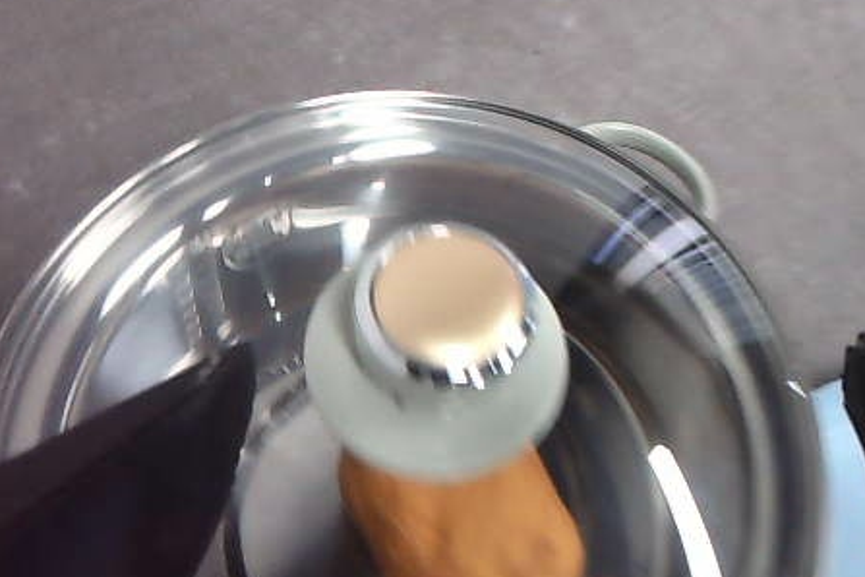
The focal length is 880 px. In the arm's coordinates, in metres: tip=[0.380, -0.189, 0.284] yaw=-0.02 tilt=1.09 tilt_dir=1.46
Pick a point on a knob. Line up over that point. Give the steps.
Knob: pixel (434, 353)
Spot straight below the gripper: below the picture
Gap right in the picture ≈ -0.018 m
Gap up in the picture ≈ 0.047 m
Picture right, in the arm's axes = (cos(yaw), sin(yaw)) = (cos(-0.02), sin(-0.02)) = (1.000, -0.020)
Picture up, in the arm's axes = (-sin(yaw), cos(yaw)) = (0.020, 1.000)
Move = gap right * picture right + gap up * picture up = -0.018 * (1.000, -0.020) + 0.047 * (0.020, 1.000) = (-0.017, 0.047) m
Goal = tip + move = (0.380, -0.189) + (-0.017, 0.047) = (0.363, -0.142) m
Length of the move = sqrt((-0.017)^2 + 0.047^2) = 0.050 m
Lined up already (within 0.02 m)? 0.050 >= 0.02, so no
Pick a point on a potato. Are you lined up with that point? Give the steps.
Potato: pixel (463, 541)
Spot straight below the gripper: below the picture
Gap right in the picture ≈ -0.004 m
Gap up in the picture ≈ 0.033 m
Picture right, in the arm's axes = (cos(yaw), sin(yaw)) = (cos(-0.02), sin(-0.02)) = (1.000, -0.020)
Picture up, in the arm's axes = (-sin(yaw), cos(yaw)) = (0.020, 1.000)
Move = gap right * picture right + gap up * picture up = -0.004 * (1.000, -0.020) + 0.033 * (0.020, 1.000) = (-0.003, 0.033) m
Goal = tip + move = (0.380, -0.189) + (-0.003, 0.033) = (0.377, -0.156) m
Length of the move = sqrt((-0.003)^2 + 0.033^2) = 0.033 m
Lined up (within 0.02 m)? 0.033 >= 0.02, so no
